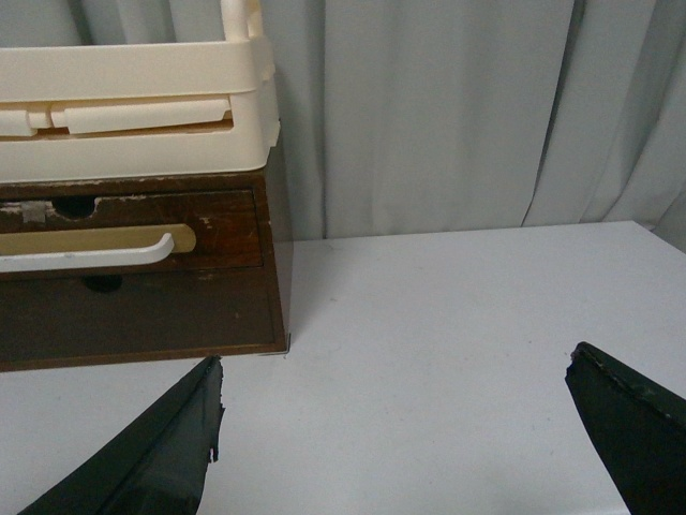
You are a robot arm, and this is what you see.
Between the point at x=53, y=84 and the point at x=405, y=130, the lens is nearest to the point at x=53, y=84.
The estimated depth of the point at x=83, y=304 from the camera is 43 centimetres.
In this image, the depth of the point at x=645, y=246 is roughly 69 centimetres.
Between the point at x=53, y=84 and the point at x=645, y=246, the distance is 82 centimetres.
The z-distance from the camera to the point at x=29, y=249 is 39 centimetres.
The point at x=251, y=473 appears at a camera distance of 37 centimetres.
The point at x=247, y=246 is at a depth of 41 centimetres.
